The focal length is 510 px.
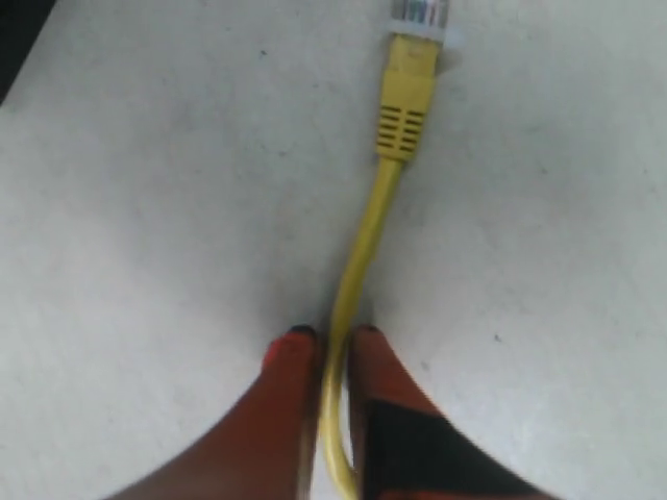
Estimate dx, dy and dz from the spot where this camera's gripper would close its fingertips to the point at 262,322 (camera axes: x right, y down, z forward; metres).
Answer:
(-0.019, -0.008, 0.007)

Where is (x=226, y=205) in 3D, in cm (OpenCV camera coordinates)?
(-2.5, -0.5, 12.4)

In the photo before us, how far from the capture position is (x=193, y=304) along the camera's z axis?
12.7 cm

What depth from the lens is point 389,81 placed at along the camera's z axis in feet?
0.375

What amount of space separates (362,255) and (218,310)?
0.038m

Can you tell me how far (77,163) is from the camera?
126 millimetres

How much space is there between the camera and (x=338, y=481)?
0.123 m

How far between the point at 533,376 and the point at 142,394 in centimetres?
9.6

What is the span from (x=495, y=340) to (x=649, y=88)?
2.63 inches

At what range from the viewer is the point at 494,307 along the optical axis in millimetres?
123

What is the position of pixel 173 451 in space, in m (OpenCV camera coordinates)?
(-0.021, 0.029, 0.067)

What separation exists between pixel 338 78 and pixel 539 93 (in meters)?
0.046

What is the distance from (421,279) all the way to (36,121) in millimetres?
100

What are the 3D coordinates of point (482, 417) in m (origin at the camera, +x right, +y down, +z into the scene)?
(0.036, 0.046, 0.125)

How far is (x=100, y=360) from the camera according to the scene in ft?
0.426

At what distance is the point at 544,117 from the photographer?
0.118 meters

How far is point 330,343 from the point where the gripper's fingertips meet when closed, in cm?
0.5

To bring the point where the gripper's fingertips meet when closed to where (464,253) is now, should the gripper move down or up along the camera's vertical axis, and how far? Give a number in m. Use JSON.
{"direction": "up", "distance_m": 0.025}

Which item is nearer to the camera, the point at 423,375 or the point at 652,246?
the point at 423,375

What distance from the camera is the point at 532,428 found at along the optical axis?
0.125m

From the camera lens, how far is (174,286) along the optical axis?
12.7 cm

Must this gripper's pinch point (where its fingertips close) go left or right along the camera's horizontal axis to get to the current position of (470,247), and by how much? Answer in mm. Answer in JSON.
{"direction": "right", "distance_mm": 31}

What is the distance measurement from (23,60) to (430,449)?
0.408ft

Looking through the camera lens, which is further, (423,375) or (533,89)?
(533,89)
